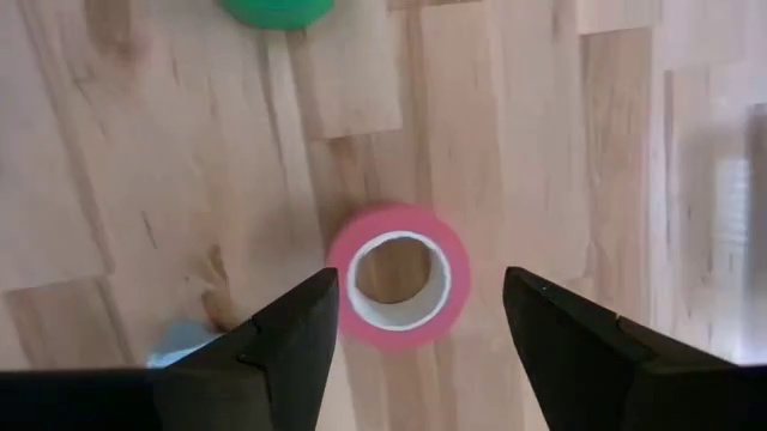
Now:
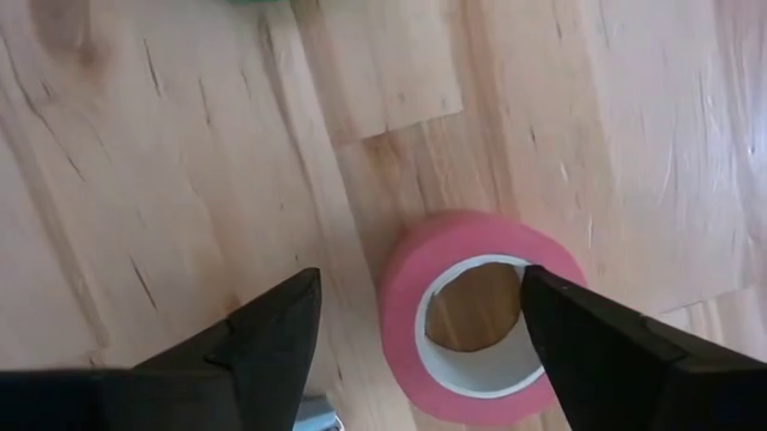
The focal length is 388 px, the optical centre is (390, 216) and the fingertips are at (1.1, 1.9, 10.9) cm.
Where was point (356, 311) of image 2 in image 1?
[305, 261]
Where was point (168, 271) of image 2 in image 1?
[170, 222]
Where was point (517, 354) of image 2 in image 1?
[420, 305]
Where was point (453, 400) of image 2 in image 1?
[371, 328]
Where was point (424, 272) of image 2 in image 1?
[359, 235]
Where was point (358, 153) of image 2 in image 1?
[323, 149]
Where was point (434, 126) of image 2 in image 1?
[380, 136]
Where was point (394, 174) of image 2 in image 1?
[347, 167]
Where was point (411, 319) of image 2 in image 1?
[346, 266]
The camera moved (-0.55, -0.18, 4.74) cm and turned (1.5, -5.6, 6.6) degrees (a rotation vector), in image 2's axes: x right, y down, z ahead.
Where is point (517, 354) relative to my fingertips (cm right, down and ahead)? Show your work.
In image 1: (420, 305)
Lens distortion: small
With the camera's turn undone = (420, 305) rotated by (-1.5, 5.6, -6.6) degrees = (470, 311)
Disparity in x = 470 − 517 = -47 px
Pixels from centre = 470 − 390 = 80 px
Depth = (focal length × move right − pixels from centre × move ahead) ÷ disparity = (388 × (-0.55) − 80 × 4.74) ÷ (-47) = (-213.4 − 379.2) ÷ (-47) = -592.6 ÷ (-47) = 12.6 cm
Right of the camera = (x − centre x) × depth ÷ focal length = (517 − 390) × 12.6 ÷ 388 = 4.1 cm
Down from the camera = (y − centre y) × depth ÷ focal length = (354 − 216) × 12.6 ÷ 388 = 4.5 cm
Offset = (right, down, depth) − fingertips = (4.1, 4.5, 12.6) − (1.1, 1.9, 10.9) = (3.0, 2.6, 1.7) cm
Is that point where the fingertips would close? no
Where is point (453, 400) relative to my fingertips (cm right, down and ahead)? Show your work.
In image 1: (371, 328)
Lens distortion: small
With the camera's turn undone = (371, 328) rotated by (-1.5, 5.6, -6.6) degrees = (423, 339)
Disparity in y = 339 − 400 = -61 px
Pixels from centre = 339 − 216 = 123 px
Depth = (focal length × move down − pixels from centre × move ahead) ÷ disparity = (388 × (-0.18) − 123 × 4.74) ÷ (-61) = (-69.84 − 583.02) ÷ (-61) = -652.86 ÷ (-61) = 10.7 cm
Right of the camera = (x − centre x) × depth ÷ focal length = (453 − 390) × 10.7 ÷ 388 = 1.7 cm
Down from the camera = (y − centre y) × depth ÷ focal length = (400 − 216) × 10.7 ÷ 388 = 5.1 cm
Offset = (right, down, depth) − fingertips = (1.7, 5.1, 10.7) − (1.1, 1.9, 10.9) = (0.6, 3.2, -0.2) cm
Is that point where the fingertips would close? no
